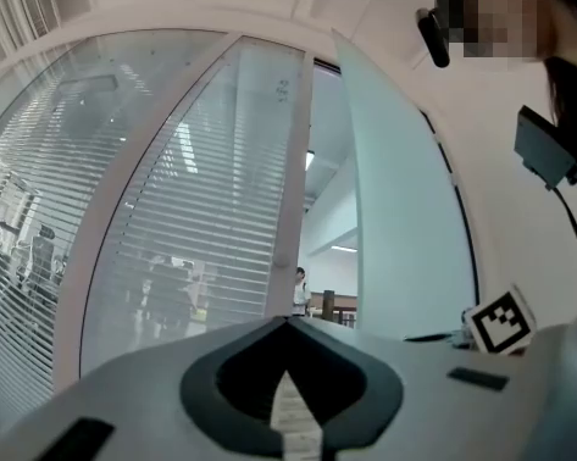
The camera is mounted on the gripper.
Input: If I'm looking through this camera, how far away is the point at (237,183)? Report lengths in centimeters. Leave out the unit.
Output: 44.8
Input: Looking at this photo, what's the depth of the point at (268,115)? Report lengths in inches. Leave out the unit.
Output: 22.0
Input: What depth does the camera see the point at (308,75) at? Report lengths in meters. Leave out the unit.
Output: 0.730
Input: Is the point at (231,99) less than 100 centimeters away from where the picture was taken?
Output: yes
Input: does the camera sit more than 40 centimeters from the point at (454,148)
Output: yes
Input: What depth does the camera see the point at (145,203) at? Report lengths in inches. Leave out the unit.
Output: 14.4
